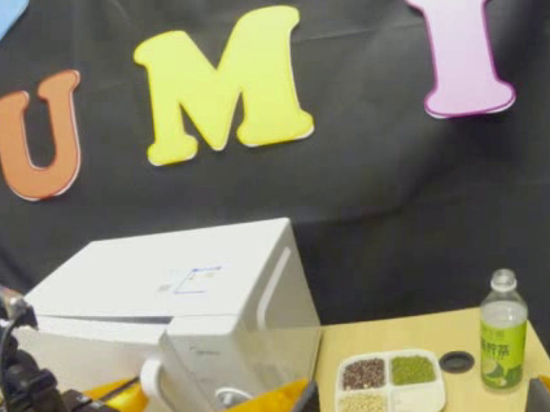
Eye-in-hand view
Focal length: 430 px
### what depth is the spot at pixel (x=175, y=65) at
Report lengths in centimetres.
81.0

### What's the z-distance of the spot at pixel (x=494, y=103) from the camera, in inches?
26.3

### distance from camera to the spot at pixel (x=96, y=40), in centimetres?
81.3

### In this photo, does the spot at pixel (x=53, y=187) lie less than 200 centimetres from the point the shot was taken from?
Yes.

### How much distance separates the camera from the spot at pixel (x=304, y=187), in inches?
32.5

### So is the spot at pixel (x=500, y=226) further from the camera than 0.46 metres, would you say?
Yes.

